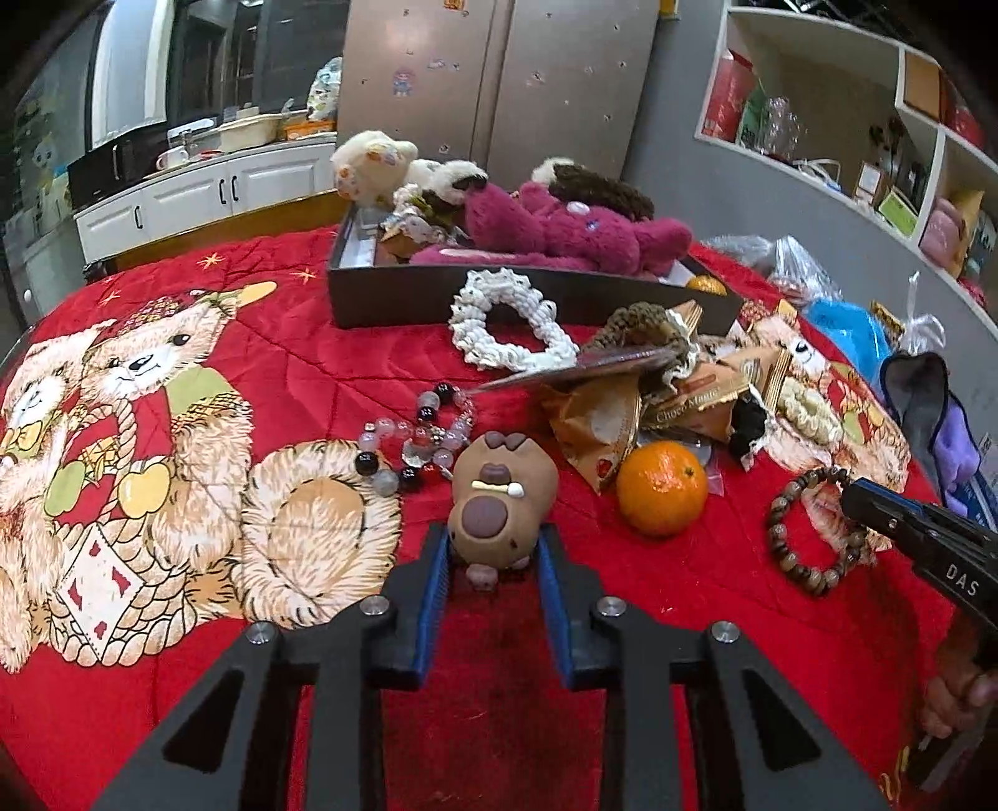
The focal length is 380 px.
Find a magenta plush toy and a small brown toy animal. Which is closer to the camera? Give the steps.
Magenta plush toy: at (531, 229), depth ≈ 22.8 cm
Small brown toy animal: at (504, 477), depth ≈ 11.3 cm
Comparison: 11.3 < 22.8
Closer: small brown toy animal
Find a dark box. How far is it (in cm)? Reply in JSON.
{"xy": [368, 294], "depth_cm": 19.7}
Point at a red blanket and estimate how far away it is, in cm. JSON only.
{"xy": [493, 736], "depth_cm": 8.8}
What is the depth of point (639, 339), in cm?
21.3
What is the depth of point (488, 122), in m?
0.83
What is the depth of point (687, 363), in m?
0.17
